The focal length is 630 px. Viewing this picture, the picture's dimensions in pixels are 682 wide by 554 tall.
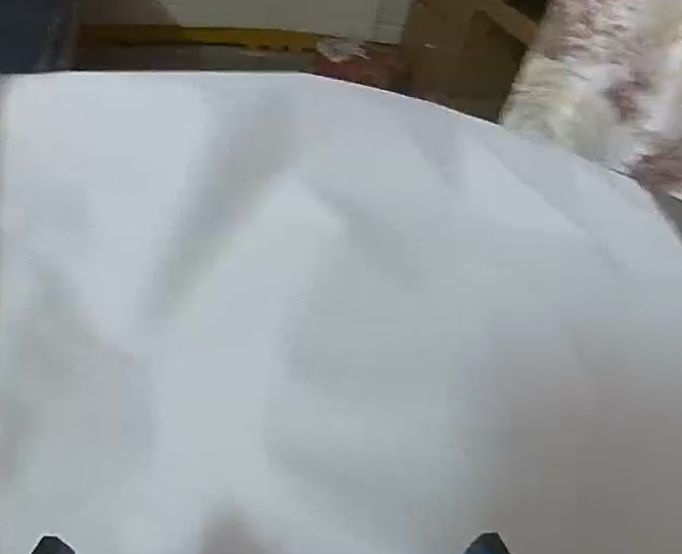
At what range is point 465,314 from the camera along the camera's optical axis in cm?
23.9

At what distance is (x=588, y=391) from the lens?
229 mm

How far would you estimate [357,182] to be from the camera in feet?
0.85

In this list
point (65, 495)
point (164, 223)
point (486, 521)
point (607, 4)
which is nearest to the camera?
point (65, 495)

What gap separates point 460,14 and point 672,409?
1670 mm

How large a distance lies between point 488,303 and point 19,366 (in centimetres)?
17.5

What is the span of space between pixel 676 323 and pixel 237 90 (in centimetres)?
22.4

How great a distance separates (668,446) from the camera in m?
0.23

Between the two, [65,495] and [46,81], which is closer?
[65,495]

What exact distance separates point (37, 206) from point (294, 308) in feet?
0.34

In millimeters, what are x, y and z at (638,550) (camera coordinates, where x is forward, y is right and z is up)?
(203, 115, -96)

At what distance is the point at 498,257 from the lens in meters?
0.27

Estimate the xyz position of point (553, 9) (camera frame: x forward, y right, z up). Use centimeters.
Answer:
(44.7, 16.9, 21.4)

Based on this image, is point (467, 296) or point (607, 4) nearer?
point (467, 296)

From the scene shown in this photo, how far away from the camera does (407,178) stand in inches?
10.77

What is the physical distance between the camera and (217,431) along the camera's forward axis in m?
0.19

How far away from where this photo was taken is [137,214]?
223 mm

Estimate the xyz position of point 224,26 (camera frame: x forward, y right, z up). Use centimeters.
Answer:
(236.9, -43.4, 102.0)

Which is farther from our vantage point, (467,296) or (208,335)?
(467,296)

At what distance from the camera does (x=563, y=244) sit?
0.29 metres

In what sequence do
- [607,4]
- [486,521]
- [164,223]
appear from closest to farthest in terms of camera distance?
[486,521], [164,223], [607,4]

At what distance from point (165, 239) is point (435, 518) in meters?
0.13
